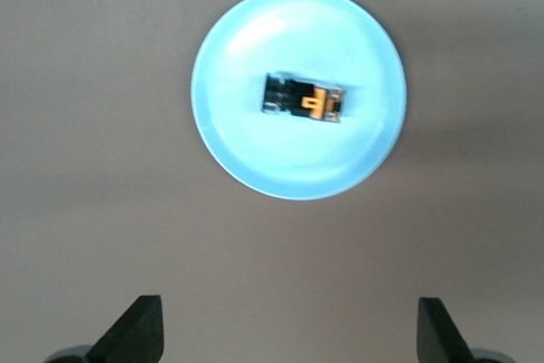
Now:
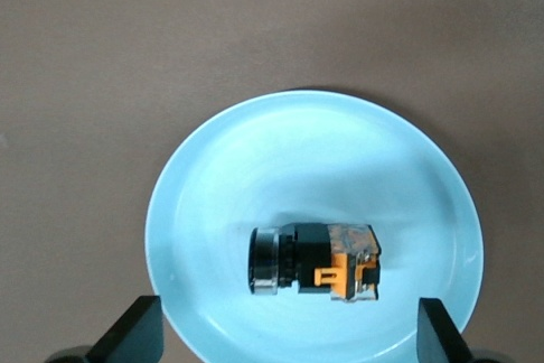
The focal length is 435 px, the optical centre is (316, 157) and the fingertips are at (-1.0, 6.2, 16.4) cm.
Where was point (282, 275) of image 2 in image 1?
[282, 100]
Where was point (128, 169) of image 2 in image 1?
[184, 29]
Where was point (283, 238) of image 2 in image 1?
[285, 79]
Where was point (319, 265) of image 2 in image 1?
[306, 95]
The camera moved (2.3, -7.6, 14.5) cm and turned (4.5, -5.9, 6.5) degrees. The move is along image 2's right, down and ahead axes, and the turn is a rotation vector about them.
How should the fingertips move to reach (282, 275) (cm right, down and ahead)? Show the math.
Match in image 1: (282, 100)
Lens distortion: small
With the camera's turn undone = (282, 100) rotated by (-4.5, 5.9, -6.5) degrees = (323, 136)
Disparity in y = 136 - 275 = -139 px
Pixels from centre = 136 - 157 = -21 px
Depth = (focal length * move down - pixels from centre * move ahead) / disparity = (435 * (-7.6) - (-21) * 14.5) / (-139) = (-3306 - (-304.5)) / (-139) = -3001.5 / (-139) = 21.6 cm
Right of the camera = (x - centre x) * depth / focal length = (282 - 316) * 21.6 / 435 = -1.7 cm
Down from the camera = (y - centre y) * depth / focal length = (275 - 157) * 21.6 / 435 = 5.9 cm
Offset = (right, down, depth) - fingertips = (-1.7, 5.9, 21.6) - (-1.0, 6.2, 16.4) = (-0.7, -0.3, 5.2) cm
Between the fingers? no
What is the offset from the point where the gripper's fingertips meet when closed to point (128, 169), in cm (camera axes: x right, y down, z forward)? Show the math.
Match in image 1: (184, 29)
Lens distortion: small
With the camera's turn undone = (184, 29) rotated by (-4.5, 5.9, -6.5) degrees = (222, 81)
Disparity in x = 222 - 128 = 94 px
Pixels from centre = 222 - 316 = -94 px
Depth = (focal length * move right - pixels from centre * move ahead) / disparity = (435 * 2.3 - (-94) * 14.5) / 94 = (1000.5 - (-1363)) / 94 = 2363.5 / 94 = 25.1 cm
Right of the camera ≈ -11.0 cm
Down from the camera ≈ 0.7 cm
Offset = (right, down, depth) - fingertips = (-11.0, 0.7, 25.1) - (-1.0, 6.2, 16.4) = (-10.0, -5.5, 8.7) cm
Between the fingers? no
